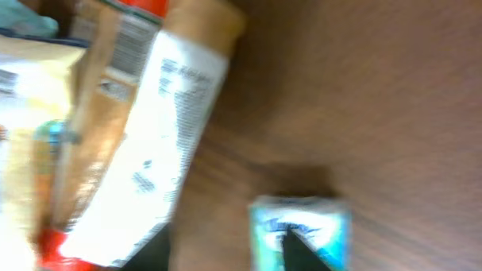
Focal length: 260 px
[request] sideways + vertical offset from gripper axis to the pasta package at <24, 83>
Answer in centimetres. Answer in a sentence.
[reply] In the gripper's own frame, pointing the fingers straight at the pasta package at <24, 83> calls for a shift of 13.2 cm to the left and 3.7 cm up.
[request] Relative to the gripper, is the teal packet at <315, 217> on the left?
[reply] nope
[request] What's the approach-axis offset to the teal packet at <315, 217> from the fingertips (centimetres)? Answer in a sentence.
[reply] Along where the gripper points, the separation between its tips and the teal packet at <315, 217> is 3.9 cm.
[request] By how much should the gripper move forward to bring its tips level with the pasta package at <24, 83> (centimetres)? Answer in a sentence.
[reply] Projected onto the approach axis, the distance from the fingertips to the pasta package at <24, 83> comes to 9.5 cm.
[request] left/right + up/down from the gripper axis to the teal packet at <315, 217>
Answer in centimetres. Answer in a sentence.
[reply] In the end effector's frame, pointing the fingers straight at the teal packet at <315, 217> calls for a shift of 4.9 cm to the right and 2.4 cm down.
